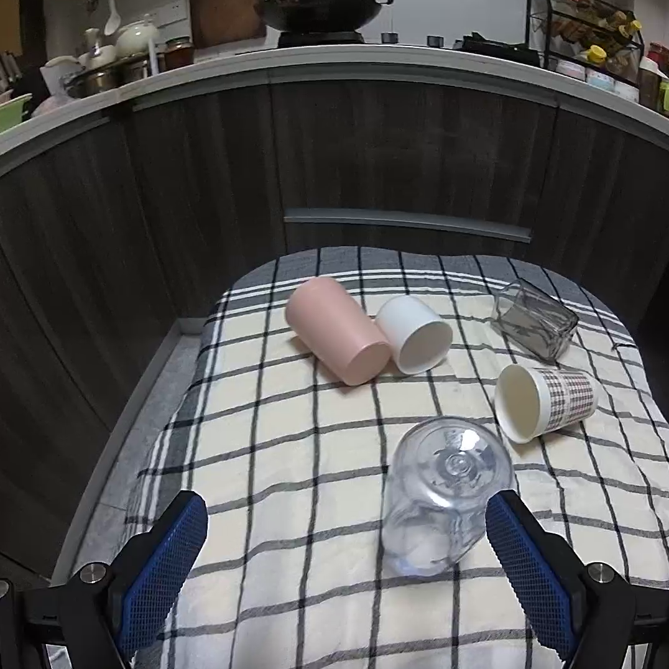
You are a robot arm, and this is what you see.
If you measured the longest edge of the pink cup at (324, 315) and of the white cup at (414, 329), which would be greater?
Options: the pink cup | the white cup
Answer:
the pink cup
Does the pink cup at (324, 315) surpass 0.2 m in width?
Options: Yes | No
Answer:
No
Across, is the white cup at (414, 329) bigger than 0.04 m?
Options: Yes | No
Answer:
Yes
